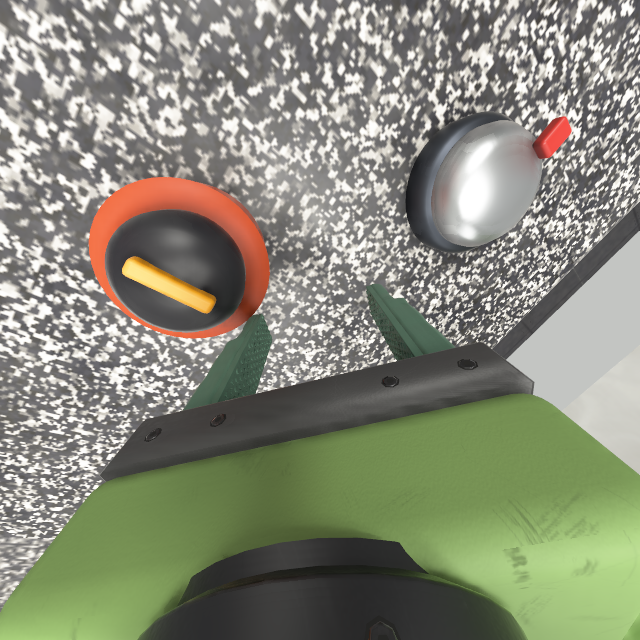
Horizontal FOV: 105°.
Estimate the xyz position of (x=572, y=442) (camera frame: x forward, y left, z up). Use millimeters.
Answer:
(41, -43, -21)

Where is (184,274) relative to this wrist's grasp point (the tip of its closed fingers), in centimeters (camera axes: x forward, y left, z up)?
(-5.7, 6.9, 1.9)

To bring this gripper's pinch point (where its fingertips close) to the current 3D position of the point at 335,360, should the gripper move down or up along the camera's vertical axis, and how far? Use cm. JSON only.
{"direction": "down", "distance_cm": 5.2}

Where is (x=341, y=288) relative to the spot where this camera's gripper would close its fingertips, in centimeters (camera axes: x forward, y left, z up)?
(6.4, -2.4, 2.8)

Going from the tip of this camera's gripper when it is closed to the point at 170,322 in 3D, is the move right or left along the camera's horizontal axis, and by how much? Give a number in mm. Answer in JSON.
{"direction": "left", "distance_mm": 84}

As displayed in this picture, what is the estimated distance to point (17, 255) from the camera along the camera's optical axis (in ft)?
0.580

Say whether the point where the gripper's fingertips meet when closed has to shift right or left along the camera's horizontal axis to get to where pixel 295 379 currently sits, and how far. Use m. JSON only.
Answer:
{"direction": "left", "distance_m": 0.027}

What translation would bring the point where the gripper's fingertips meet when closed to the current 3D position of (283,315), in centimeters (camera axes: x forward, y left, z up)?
(6.2, 3.5, 0.0)

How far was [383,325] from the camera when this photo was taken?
14.3 centimetres

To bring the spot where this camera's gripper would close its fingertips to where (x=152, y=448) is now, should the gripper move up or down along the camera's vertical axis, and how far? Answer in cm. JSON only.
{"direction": "down", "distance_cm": 4.0}

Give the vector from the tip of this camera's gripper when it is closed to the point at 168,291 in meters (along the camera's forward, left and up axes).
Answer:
(-0.061, 0.075, 0.010)

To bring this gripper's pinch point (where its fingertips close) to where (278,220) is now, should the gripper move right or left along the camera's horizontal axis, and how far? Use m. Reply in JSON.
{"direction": "left", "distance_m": 0.033}

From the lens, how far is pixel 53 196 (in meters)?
0.167

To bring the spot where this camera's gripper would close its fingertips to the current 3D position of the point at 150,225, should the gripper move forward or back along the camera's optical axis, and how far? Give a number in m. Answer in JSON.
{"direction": "back", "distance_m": 0.064}

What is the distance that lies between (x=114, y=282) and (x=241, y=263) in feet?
0.211

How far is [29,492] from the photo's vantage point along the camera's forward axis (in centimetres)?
26.8

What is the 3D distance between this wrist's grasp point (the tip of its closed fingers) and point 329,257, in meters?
0.073

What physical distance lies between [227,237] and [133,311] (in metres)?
0.066

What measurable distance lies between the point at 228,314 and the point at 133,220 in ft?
0.220

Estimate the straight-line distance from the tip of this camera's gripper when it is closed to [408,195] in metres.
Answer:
0.139
